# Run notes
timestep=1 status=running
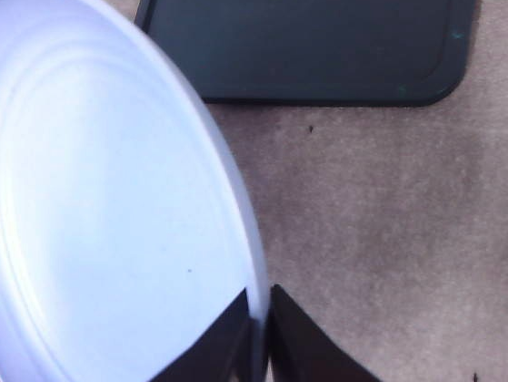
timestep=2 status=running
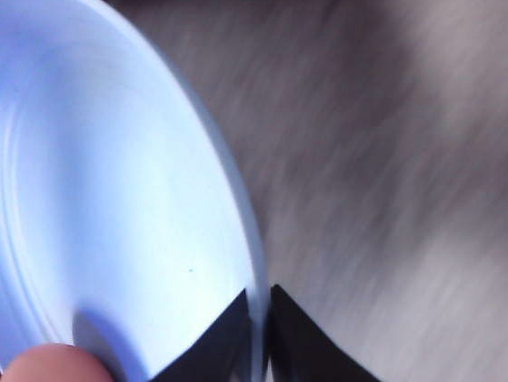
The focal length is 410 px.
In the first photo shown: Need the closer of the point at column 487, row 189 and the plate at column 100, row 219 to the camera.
the plate at column 100, row 219

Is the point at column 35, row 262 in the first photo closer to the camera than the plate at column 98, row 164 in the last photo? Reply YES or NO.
NO

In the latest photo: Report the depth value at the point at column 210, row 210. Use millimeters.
130 millimeters

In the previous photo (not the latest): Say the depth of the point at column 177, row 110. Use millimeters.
127 millimeters

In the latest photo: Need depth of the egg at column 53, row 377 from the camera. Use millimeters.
179 millimeters

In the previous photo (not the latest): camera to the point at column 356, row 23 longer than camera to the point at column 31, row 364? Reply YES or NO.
YES

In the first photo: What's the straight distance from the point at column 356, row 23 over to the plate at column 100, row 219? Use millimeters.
198 millimeters

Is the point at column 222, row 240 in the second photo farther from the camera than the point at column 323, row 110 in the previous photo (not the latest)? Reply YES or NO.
NO

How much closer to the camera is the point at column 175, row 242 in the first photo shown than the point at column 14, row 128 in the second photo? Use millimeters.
46 millimeters

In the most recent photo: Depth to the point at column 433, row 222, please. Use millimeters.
141 millimeters

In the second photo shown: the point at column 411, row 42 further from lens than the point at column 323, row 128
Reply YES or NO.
NO

